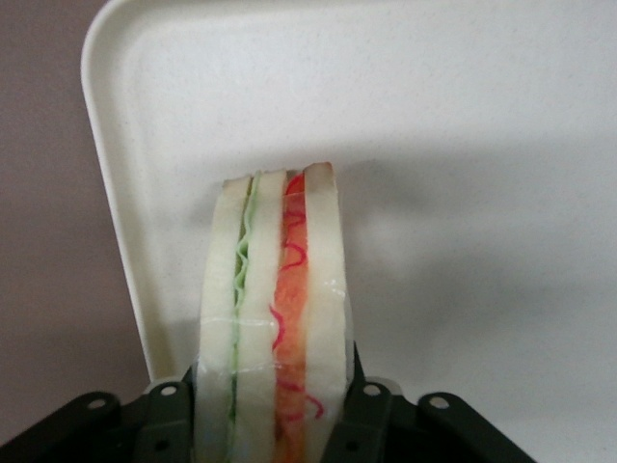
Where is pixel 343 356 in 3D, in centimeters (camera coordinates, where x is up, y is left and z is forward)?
(-3.7, -1.0, 11.4)

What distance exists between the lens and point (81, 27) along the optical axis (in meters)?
0.149

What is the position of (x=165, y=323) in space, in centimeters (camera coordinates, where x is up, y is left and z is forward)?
(-4.3, 7.1, 18.3)

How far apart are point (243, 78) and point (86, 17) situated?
0.066 metres

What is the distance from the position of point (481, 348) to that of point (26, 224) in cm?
22.5

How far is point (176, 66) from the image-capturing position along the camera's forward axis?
149mm

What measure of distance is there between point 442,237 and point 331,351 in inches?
3.25

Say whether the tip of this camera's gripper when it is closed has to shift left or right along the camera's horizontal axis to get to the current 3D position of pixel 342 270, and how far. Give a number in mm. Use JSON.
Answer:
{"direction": "right", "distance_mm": 23}

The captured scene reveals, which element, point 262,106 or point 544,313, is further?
point 544,313

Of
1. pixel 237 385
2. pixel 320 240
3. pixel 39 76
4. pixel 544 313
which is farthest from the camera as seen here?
pixel 544 313

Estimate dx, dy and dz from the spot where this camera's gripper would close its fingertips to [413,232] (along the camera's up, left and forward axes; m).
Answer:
(0.054, -0.058, 0.004)

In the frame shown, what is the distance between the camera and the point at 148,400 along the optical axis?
0.110m

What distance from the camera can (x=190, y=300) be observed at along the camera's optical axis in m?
0.179

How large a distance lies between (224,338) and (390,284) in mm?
86

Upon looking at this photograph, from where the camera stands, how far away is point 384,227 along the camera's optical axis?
0.167m

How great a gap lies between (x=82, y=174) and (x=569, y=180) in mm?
213

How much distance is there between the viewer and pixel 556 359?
0.184 metres

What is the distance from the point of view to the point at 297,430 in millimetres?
107

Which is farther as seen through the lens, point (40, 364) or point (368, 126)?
point (40, 364)

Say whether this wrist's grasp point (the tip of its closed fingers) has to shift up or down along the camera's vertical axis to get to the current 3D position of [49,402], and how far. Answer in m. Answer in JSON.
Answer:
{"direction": "down", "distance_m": 0.038}

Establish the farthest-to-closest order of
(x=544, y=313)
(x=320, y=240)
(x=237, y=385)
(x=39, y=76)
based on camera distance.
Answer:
1. (x=544, y=313)
2. (x=39, y=76)
3. (x=320, y=240)
4. (x=237, y=385)

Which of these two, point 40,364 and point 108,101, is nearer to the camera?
point 108,101

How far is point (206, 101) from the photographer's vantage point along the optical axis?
0.502 ft

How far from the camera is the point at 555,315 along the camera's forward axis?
0.178 meters

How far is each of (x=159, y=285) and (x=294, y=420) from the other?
3.97 inches

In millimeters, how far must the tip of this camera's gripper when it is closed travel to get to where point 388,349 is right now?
55

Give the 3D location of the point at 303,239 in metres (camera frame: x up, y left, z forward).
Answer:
(-0.001, 0.003, 0.135)
